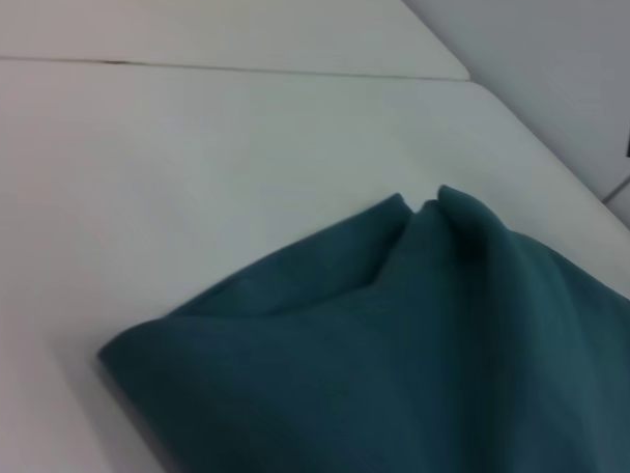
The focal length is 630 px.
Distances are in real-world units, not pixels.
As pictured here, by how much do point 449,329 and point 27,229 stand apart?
7.85 inches

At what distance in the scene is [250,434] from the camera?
8.71 inches

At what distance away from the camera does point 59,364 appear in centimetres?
21.4

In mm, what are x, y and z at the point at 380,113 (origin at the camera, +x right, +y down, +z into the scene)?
(52, -98, 505)

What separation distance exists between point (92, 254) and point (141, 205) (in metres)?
0.041

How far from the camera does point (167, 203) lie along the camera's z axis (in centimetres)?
29.7

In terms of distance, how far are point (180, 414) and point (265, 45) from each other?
32.5cm

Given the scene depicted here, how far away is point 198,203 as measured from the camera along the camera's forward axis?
30.9cm

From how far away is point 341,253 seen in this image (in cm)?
33.4

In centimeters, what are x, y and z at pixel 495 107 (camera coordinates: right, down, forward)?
(19.2, -13.7, 67.6)

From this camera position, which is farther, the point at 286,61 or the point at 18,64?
the point at 286,61

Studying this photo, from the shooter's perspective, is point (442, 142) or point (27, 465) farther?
point (442, 142)

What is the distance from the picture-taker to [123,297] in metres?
0.247

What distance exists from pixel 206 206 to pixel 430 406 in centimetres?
14.1

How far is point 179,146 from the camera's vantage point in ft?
1.089

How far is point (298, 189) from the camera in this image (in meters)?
0.366

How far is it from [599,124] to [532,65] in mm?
95

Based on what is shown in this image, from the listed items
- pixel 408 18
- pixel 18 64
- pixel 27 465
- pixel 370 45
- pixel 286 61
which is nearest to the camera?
pixel 27 465

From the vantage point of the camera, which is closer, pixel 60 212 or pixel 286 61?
pixel 60 212

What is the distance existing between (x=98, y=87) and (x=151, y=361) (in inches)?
6.62

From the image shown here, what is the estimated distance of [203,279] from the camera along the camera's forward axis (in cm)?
27.7

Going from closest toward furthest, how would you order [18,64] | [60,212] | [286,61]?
1. [60,212]
2. [18,64]
3. [286,61]

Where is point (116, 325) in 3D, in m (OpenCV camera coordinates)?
(-0.074, 0.033, 0.237)
